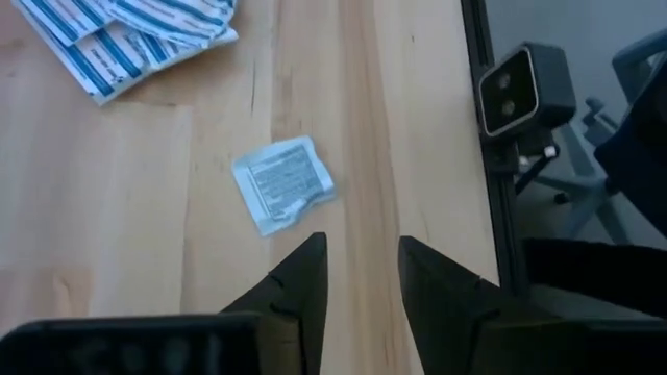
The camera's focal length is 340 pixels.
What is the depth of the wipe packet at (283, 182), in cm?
20.8
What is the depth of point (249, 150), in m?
0.205
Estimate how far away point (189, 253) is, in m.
0.186
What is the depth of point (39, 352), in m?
0.036
